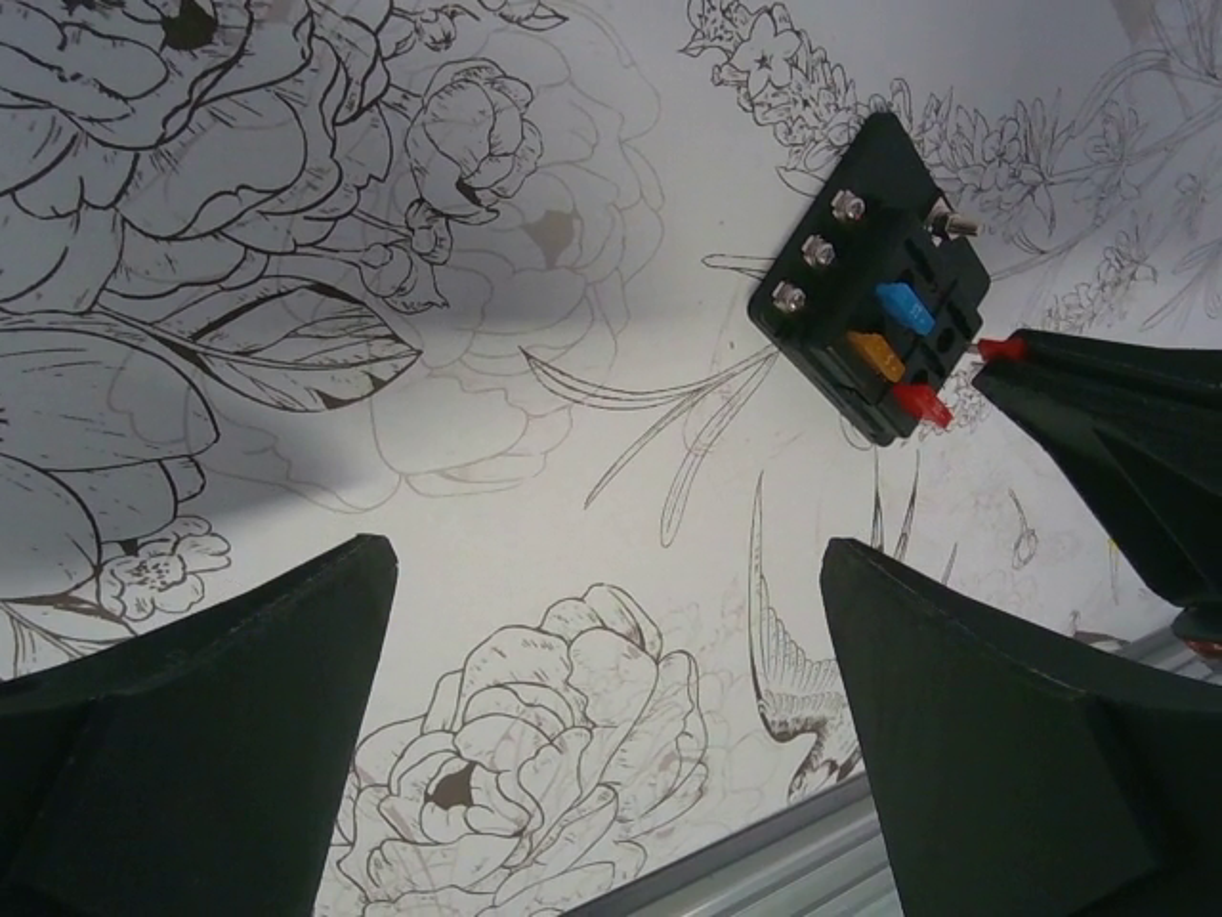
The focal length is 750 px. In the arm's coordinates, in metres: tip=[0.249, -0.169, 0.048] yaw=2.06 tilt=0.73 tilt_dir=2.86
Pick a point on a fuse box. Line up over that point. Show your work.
Fuse box: pixel (869, 279)
Going straight down, the gripper lands at: (490, 476)
Error right in the image: about 0.106 m
Error up in the image: about 0.042 m
Image right, in the arm's axes = (cos(yaw), sin(yaw)) = (cos(2.06), sin(2.06)) = (-0.470, 0.883)
Image up, in the arm's axes = (-sin(yaw), cos(yaw)) = (-0.883, -0.470)
Move = error right * image right + error up * image up = 0.106 * (-0.470, 0.883) + 0.042 * (-0.883, -0.470) = (-0.087, 0.074) m
New position = tip + move = (0.249, -0.169) + (-0.087, 0.074) = (0.162, -0.095) m
Distance to move = sqrt((-0.087)^2 + 0.074^2) = 0.114 m
Lined up before moving (within 0.02 m)? 0.114 >= 0.02, so no
